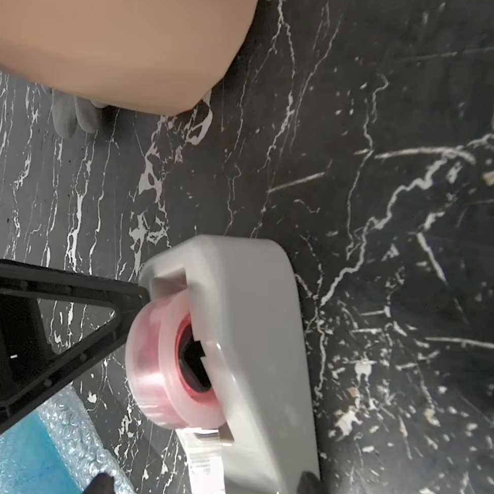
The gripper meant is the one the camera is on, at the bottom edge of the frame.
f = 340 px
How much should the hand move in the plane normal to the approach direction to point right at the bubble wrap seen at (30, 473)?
left: 5.5 in, down: 6.0 in
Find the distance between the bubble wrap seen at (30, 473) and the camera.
10.7 in
